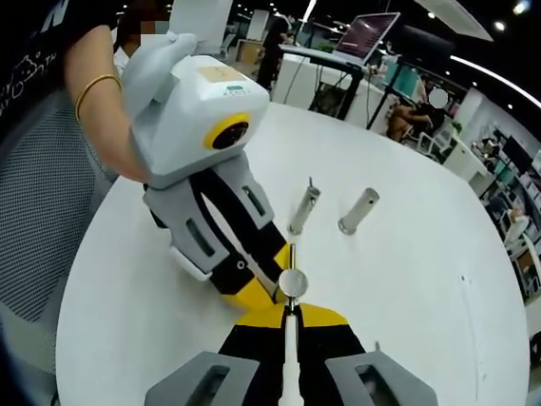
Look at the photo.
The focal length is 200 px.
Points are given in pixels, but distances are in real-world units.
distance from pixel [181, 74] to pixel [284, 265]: 0.140 meters.
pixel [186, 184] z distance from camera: 0.119 meters.
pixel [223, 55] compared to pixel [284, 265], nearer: Pixel [284, 265].
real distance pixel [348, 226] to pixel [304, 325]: 0.179 meters.
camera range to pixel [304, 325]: 0.079 meters.
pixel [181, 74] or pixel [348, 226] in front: Pixel [181, 74].
